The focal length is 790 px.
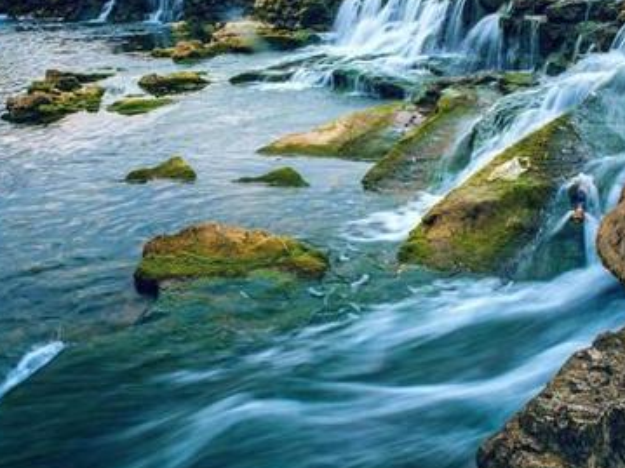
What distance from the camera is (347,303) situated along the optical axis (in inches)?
349

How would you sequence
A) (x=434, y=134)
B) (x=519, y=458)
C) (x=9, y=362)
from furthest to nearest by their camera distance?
1. (x=434, y=134)
2. (x=9, y=362)
3. (x=519, y=458)

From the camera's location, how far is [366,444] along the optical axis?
6207mm

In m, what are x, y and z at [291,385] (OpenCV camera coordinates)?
(-0.19, 1.39, 7.30)

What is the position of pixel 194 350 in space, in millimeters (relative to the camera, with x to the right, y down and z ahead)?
(-1185, 1164, 7920)

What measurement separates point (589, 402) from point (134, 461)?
12.1 feet

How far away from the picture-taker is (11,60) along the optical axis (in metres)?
30.4

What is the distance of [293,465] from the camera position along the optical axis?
6.04 m

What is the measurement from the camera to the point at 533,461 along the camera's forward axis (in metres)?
4.07

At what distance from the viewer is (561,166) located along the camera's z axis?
10599mm

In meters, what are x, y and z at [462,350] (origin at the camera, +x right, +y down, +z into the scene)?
(1.48, 1.15, 7.87)

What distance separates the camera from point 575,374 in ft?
14.7

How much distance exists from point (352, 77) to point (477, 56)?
4013 millimetres

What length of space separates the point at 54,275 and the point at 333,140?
6839 mm

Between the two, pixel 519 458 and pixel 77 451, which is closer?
pixel 519 458

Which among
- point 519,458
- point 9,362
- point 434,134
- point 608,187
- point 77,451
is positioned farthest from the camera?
point 434,134

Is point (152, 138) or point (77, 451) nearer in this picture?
point (77, 451)

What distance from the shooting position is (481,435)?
620 cm

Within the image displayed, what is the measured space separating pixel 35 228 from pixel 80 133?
21.0 feet

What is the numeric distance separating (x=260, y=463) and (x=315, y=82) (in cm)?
1800

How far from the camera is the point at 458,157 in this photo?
13.3 metres

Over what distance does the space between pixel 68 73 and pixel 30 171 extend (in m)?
9.77

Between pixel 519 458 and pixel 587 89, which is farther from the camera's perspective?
pixel 587 89
